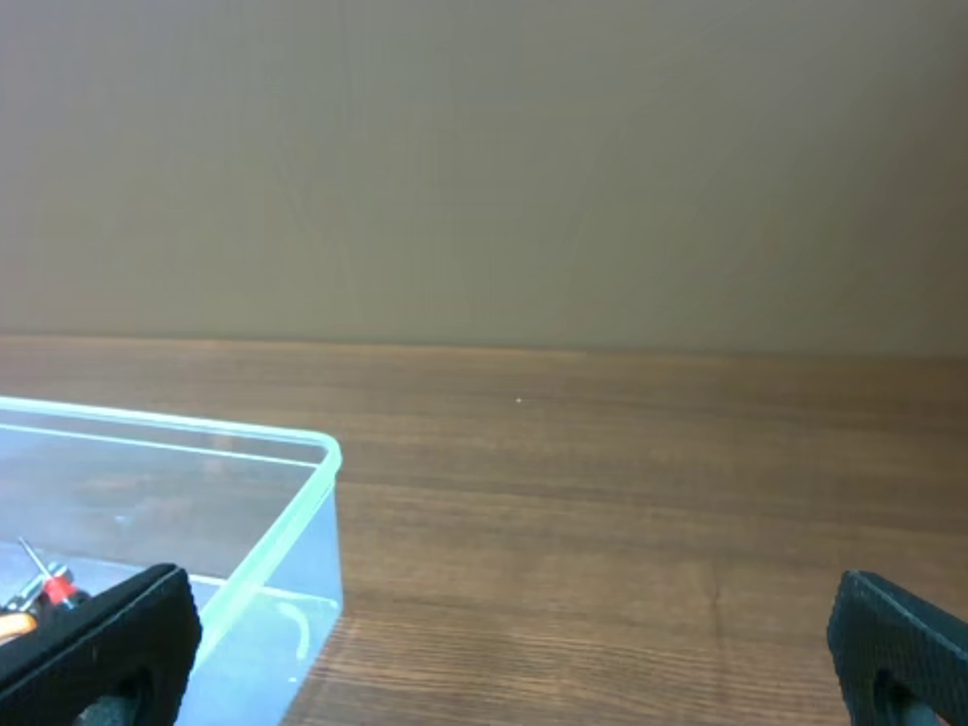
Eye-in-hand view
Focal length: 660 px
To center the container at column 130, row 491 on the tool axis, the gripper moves 22.1 cm left and 14.9 cm down.
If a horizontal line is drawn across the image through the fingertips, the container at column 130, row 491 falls above it.
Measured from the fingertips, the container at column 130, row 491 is 35.3 cm away.
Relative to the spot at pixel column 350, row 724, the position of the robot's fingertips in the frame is higher.
